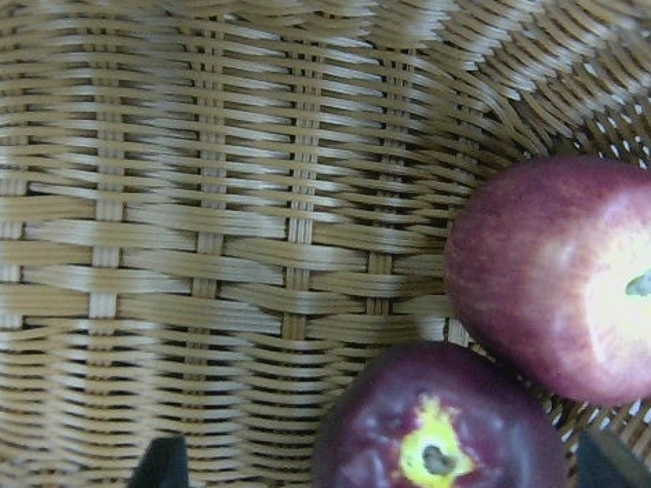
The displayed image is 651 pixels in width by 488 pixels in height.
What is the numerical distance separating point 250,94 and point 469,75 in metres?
0.08

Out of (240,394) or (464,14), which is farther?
(240,394)

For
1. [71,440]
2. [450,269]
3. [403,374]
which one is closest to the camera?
[403,374]

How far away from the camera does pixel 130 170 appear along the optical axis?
22.2 cm

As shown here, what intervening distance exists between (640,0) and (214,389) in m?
0.19

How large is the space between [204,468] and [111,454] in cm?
3.5

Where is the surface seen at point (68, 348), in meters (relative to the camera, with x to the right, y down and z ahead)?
(-0.092, 0.037, 0.233)

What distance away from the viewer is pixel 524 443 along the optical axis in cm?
18.0

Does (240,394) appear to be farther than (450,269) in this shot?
Yes

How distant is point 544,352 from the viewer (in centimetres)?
19.1

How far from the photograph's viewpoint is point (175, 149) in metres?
0.22

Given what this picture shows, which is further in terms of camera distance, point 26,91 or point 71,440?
point 71,440

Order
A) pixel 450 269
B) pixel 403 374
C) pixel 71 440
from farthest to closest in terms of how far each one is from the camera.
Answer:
1. pixel 71 440
2. pixel 450 269
3. pixel 403 374

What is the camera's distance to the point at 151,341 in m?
0.23

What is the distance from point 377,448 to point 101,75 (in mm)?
150

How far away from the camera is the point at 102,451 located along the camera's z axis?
0.24m

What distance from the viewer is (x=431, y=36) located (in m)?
0.22

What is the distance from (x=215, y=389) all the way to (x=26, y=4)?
0.15 meters

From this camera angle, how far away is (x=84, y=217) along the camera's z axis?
22.4 centimetres

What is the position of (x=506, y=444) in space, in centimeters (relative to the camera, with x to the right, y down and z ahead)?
(5.0, 5.6, 17.9)

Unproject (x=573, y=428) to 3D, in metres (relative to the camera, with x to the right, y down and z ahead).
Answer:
(0.095, 0.071, 0.247)

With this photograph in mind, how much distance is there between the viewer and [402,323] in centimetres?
24.2
